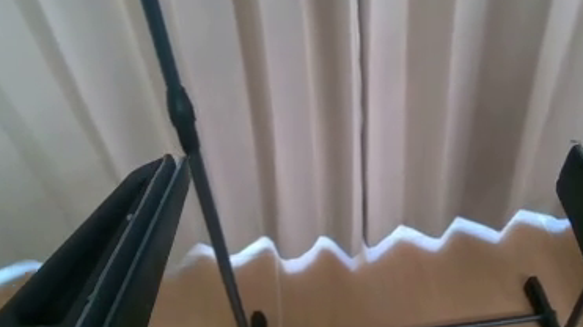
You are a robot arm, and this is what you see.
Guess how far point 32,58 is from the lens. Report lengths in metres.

1.097

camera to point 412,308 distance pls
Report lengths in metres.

1.374

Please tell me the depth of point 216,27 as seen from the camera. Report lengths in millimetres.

1057

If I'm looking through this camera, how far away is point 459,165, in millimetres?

1367

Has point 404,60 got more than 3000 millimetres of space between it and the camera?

nope

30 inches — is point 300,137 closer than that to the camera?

nope

